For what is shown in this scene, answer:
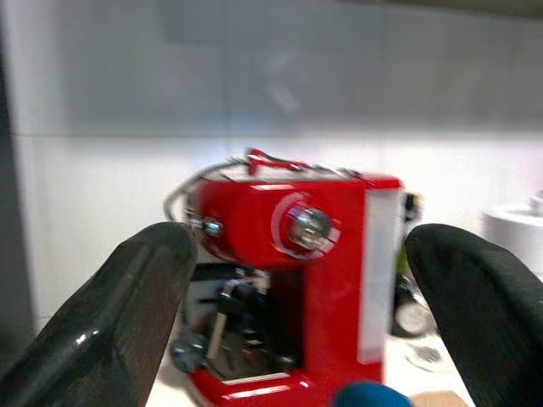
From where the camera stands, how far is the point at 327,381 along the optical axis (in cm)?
40.7

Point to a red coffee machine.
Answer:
[293, 297]

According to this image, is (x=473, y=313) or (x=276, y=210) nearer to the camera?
(x=473, y=313)

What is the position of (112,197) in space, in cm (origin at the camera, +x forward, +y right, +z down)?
(50.4, -23.5, -1.2)

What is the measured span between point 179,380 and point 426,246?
45.1 cm

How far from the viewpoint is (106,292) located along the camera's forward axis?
6.2 centimetres

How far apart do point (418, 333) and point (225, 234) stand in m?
0.373

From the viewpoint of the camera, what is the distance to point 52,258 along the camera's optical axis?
49.2cm

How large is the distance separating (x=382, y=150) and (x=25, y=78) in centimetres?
55.4

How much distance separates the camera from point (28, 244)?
0.479 m

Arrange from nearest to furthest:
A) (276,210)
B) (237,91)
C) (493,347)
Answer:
(493,347) < (276,210) < (237,91)

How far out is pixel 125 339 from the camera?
6.1 centimetres

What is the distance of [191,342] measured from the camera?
1.365ft

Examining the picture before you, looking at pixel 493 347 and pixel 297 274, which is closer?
pixel 493 347

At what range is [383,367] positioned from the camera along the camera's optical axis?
0.427 metres

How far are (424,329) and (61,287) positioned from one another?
54.6 cm

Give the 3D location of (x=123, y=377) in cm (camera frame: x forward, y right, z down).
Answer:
(6.2, -2.7, 3.1)

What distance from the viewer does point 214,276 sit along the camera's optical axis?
17.69 inches
